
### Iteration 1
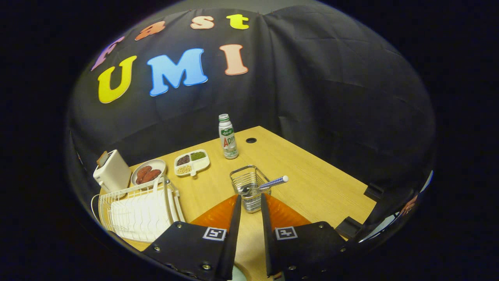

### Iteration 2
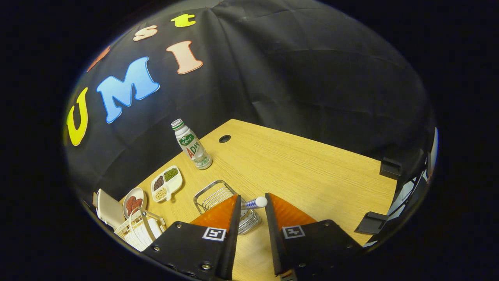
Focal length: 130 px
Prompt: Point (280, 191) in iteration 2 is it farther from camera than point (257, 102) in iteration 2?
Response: nope

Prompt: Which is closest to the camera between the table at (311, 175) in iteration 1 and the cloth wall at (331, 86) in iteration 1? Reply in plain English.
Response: The table is closer.

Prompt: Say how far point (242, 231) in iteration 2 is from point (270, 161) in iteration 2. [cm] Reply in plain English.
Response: 23.0cm

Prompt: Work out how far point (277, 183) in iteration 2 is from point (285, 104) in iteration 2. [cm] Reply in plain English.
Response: 57.5cm or so.

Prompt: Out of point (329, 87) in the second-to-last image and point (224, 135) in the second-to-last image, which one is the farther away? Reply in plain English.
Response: It's point (329, 87) in the second-to-last image.

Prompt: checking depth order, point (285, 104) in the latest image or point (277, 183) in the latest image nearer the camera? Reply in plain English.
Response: It looks like point (277, 183) in the latest image is nearer.

